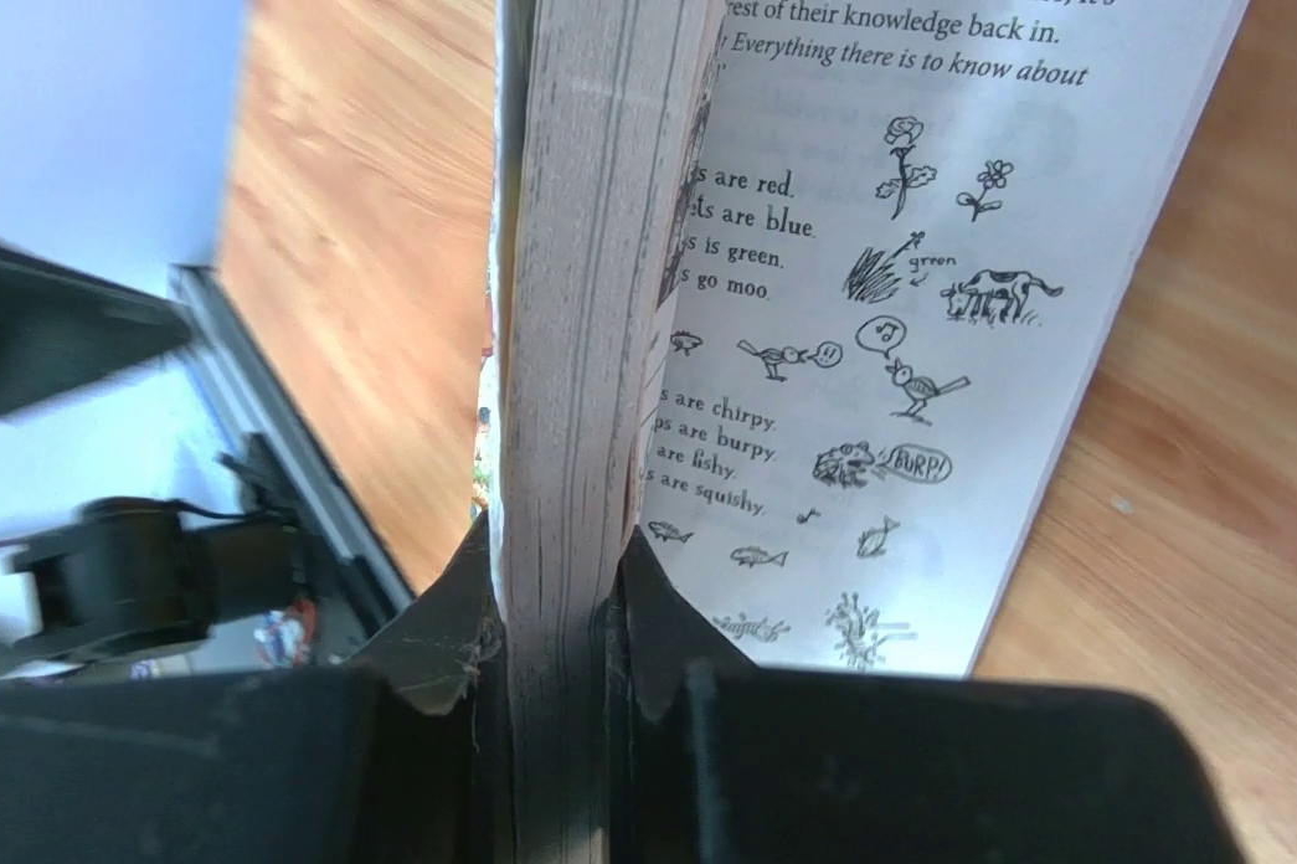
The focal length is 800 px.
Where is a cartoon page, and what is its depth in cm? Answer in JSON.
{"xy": [947, 138], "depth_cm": 19.3}
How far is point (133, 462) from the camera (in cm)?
79.2
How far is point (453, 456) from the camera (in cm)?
38.9
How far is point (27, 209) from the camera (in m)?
0.587
